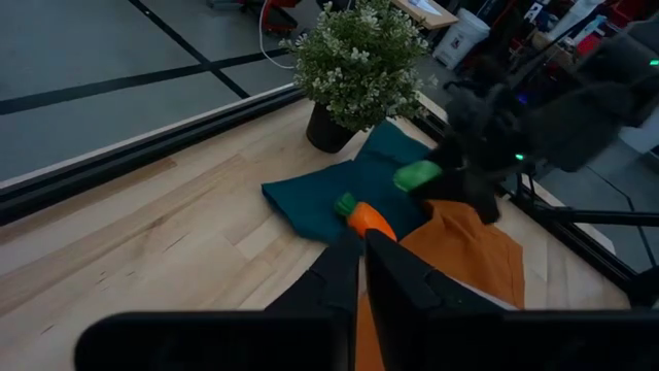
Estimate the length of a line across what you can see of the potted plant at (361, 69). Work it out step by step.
Real size ≈ 16.5 cm
Edges: (299, 86), (425, 53)
Size in pixels = sqrt((425 - 299)^2 + (86 - 53)^2) = 130 px
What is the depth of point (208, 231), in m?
0.344
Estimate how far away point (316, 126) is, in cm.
50.5
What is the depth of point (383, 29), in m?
0.391
